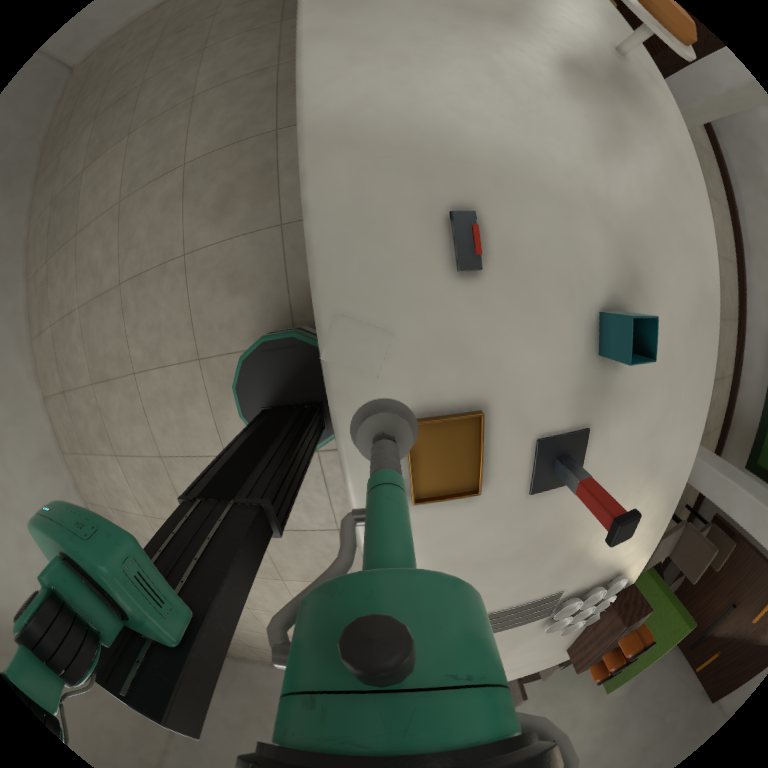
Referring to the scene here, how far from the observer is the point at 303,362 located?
114.8 centimetres

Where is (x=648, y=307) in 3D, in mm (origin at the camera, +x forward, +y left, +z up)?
(440, -590, 171)

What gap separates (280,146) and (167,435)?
1.849 meters

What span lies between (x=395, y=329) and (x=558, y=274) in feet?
1.033

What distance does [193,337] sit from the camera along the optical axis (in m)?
1.348

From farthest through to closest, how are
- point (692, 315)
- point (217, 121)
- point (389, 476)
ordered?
point (217, 121) → point (692, 315) → point (389, 476)

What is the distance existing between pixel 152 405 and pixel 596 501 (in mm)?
2149

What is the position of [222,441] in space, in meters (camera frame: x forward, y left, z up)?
(1.519, 0.960, -0.342)

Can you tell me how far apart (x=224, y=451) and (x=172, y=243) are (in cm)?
127.1

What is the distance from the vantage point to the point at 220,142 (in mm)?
1039

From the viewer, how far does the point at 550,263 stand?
0.424 meters

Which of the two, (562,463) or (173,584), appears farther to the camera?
(562,463)

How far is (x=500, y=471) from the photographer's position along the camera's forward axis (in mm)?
533

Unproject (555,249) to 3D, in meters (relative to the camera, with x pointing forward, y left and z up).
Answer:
(0.417, -0.306, 0.240)

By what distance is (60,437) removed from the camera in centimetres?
154.0

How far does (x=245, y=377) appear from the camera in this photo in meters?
1.160

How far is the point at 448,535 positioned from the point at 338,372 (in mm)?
433

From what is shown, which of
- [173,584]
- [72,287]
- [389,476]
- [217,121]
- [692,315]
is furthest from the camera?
[72,287]

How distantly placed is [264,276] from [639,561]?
2159 millimetres

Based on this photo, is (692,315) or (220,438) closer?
(692,315)

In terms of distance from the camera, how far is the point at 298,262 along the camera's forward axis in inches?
49.83

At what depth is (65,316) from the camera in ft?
4.092

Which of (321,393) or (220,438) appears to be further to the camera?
(220,438)
